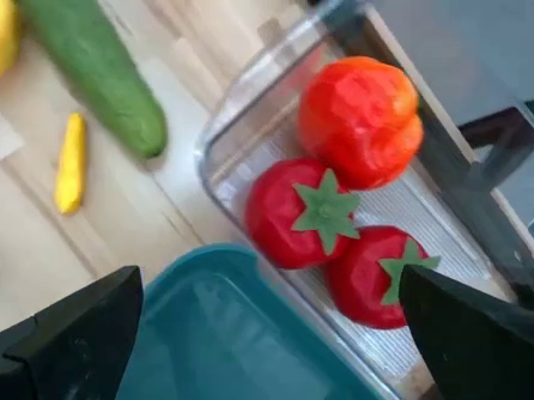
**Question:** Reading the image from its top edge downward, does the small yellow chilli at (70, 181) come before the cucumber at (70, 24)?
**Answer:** No

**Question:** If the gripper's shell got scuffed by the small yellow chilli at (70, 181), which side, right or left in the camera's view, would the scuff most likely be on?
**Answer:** Left

